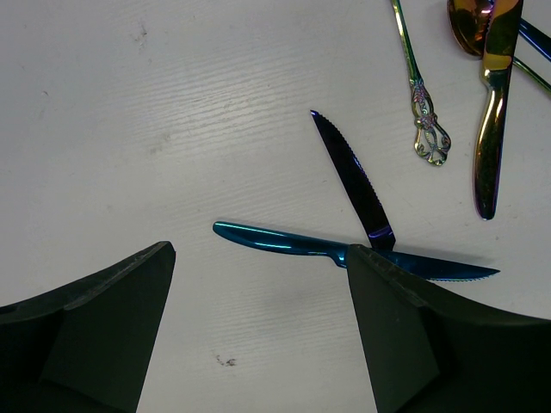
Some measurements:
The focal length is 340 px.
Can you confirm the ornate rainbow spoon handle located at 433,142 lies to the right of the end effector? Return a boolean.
true
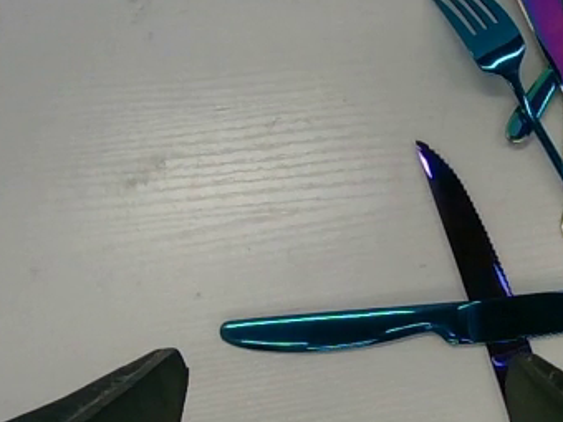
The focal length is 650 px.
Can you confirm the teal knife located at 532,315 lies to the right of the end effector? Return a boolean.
true
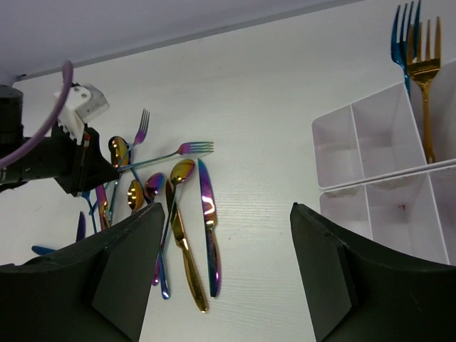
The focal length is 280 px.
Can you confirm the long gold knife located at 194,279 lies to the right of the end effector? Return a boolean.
false
